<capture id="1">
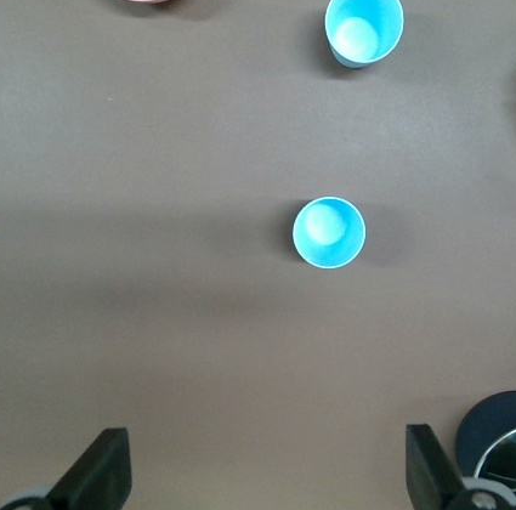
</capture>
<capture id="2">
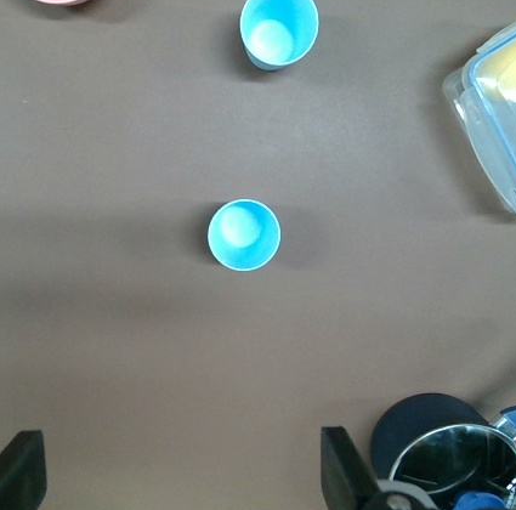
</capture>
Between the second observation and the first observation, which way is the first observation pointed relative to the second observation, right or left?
Left
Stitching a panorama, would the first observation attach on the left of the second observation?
Yes
